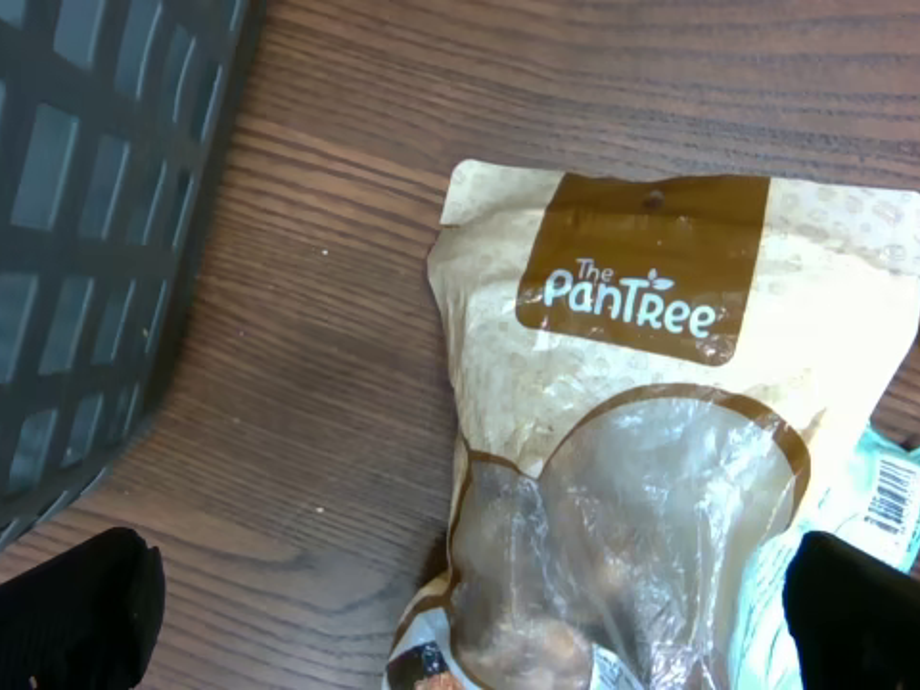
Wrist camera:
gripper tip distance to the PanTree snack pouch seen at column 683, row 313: 5.0in
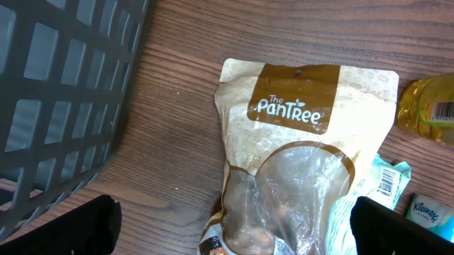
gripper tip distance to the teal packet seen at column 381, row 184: 7.5in
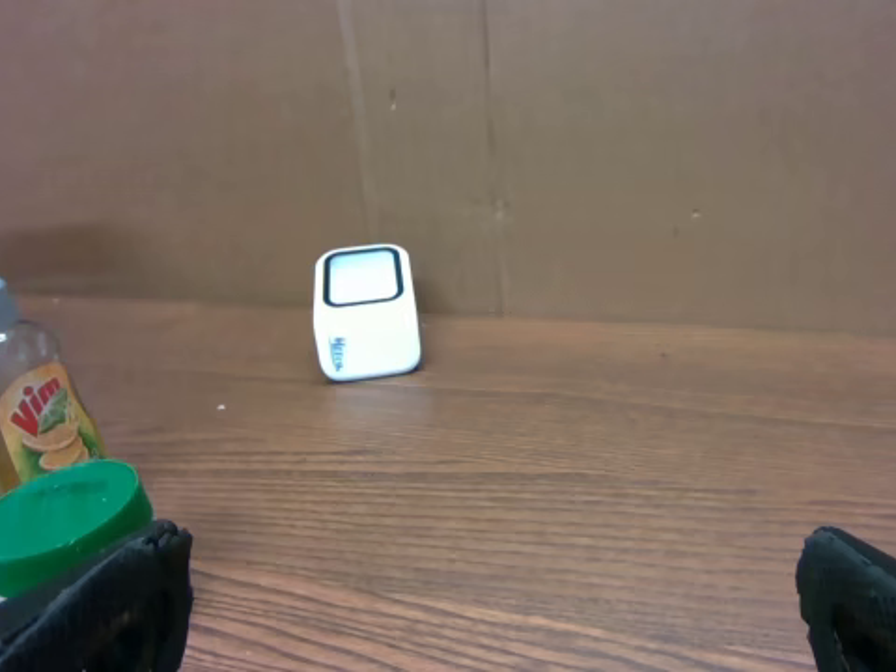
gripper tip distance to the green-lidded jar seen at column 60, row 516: 10.6in
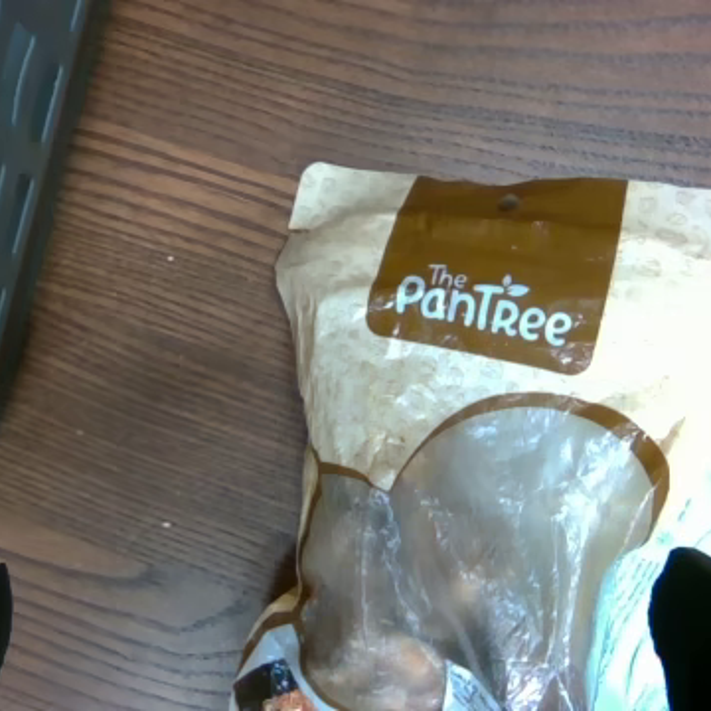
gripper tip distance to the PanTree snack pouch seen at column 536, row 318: 5.0in
